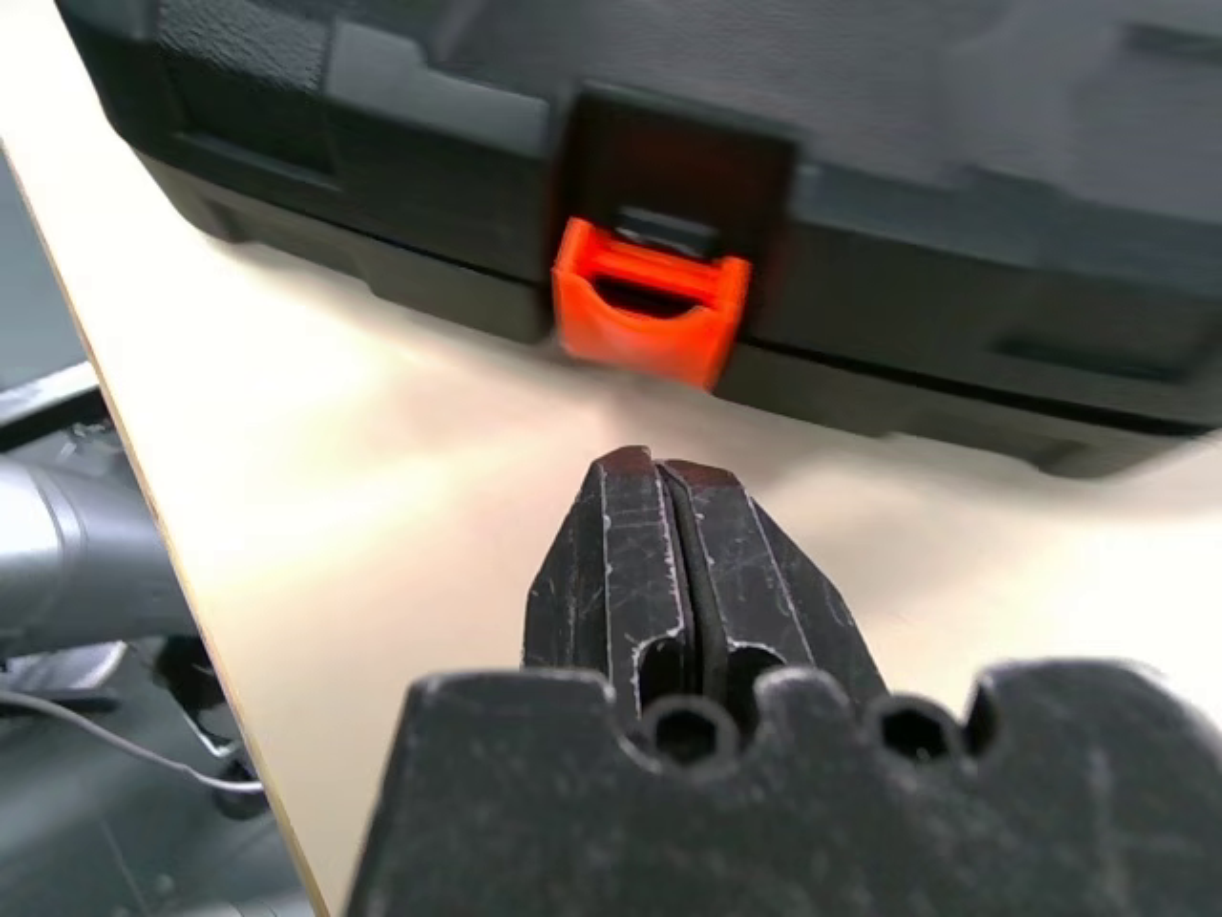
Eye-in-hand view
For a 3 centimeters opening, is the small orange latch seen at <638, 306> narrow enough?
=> Yep
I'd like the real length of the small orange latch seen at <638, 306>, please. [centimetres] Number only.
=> 3.0
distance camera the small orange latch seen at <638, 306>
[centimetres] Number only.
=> 12.8
